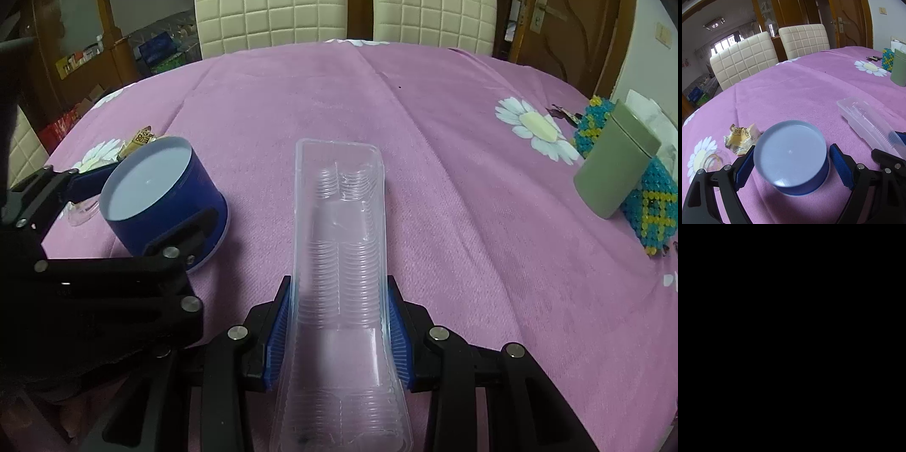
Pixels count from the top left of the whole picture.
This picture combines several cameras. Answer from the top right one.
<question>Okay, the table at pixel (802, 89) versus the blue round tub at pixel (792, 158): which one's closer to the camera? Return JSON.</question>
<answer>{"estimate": "blue round tub"}</answer>
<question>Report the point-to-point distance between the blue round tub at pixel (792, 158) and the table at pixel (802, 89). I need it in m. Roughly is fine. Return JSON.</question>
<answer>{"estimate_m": 0.19}</answer>
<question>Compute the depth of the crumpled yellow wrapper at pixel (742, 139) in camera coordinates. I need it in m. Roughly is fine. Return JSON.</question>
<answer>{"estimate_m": 0.15}</answer>
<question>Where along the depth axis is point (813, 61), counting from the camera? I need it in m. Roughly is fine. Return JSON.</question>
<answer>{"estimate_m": 0.40}</answer>
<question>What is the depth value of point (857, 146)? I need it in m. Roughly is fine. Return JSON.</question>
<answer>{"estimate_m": 0.12}</answer>
